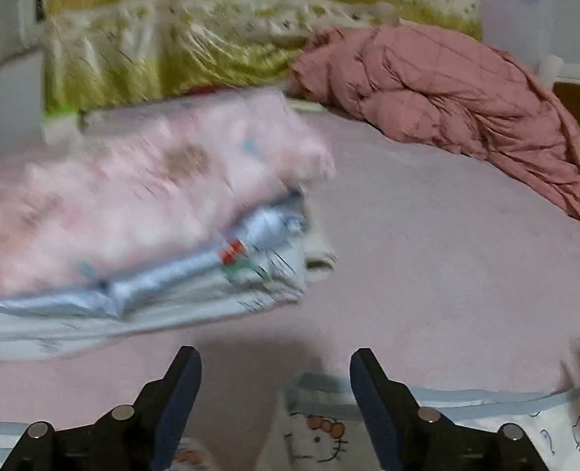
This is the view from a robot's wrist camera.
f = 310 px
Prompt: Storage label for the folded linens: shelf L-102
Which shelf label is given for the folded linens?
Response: The folded linens go on shelf L-102.

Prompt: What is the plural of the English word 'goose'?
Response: The plural of 'goose' is 'geese'.

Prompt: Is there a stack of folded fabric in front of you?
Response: Yes, there is.

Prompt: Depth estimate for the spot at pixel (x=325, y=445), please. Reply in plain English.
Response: The z-distance from the camera to the spot at pixel (x=325, y=445) is 13.8 cm.

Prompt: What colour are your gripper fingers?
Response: My gripper fingers are black.

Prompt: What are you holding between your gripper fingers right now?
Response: Nothing appears to be held between my gripper fingers.

